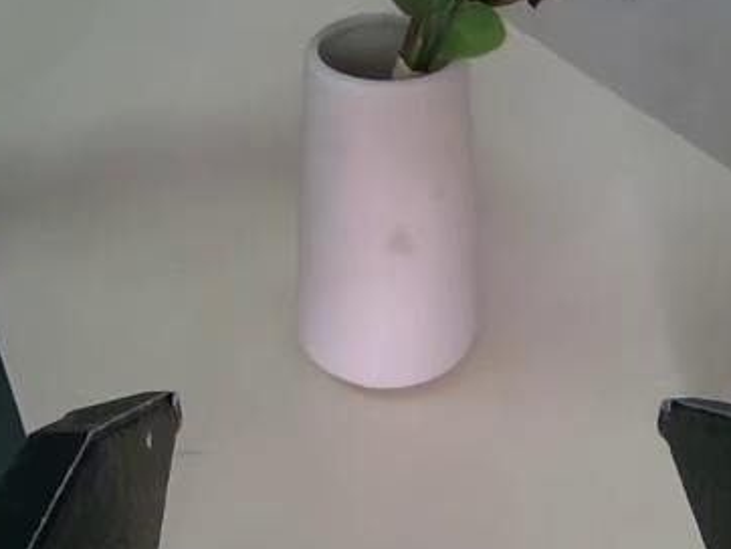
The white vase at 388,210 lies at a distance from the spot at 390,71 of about 0.06 meters.
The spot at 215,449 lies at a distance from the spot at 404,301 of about 0.10 meters.
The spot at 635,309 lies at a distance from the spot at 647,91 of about 0.22 meters.
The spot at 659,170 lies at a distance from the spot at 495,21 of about 0.25 meters.
